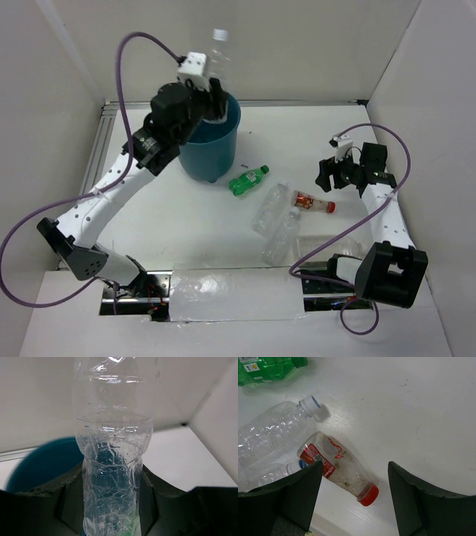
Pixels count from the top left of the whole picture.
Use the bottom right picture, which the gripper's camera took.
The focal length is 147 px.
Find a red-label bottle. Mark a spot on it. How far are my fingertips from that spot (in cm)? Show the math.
Where the fingertips would meet: pixel (354, 464), depth ≈ 14.9 cm
Red-label bottle: pixel (331, 463), depth ≈ 23.2 cm
Ahead = object depth − fingertip depth = 23.2 − 14.9 = 8.3 cm
Right of the fingertips ≈ -4.0 cm
Down from the fingertips ≈ 0.9 cm
Straight-line distance = √(ahead² + right² + down²) = √(8.3² + (-4.0)² + 0.9²) = 9.3 cm
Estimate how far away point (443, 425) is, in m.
0.265
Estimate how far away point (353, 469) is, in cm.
25.1
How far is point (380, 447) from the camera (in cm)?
27.5
